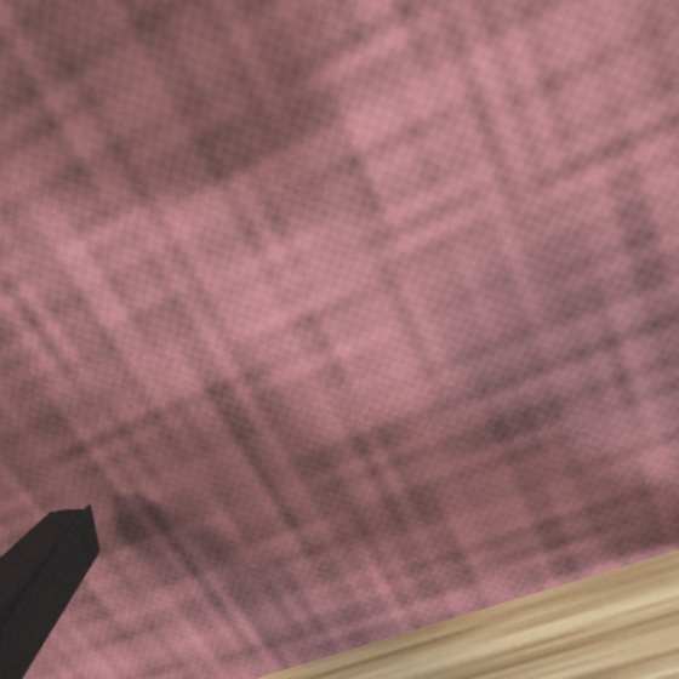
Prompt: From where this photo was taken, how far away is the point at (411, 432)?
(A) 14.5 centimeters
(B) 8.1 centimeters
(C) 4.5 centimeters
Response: (B) 8.1 centimeters

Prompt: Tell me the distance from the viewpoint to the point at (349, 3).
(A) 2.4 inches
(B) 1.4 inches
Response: (A) 2.4 inches

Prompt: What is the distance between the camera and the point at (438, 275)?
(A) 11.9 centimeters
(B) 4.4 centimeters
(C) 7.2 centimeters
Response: (C) 7.2 centimeters

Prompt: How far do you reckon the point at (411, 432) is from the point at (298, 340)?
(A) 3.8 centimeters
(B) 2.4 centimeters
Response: (B) 2.4 centimeters

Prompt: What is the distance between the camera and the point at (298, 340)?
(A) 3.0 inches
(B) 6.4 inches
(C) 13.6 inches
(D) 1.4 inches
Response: (A) 3.0 inches

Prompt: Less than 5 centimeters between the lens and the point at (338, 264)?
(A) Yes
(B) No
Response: (B) No

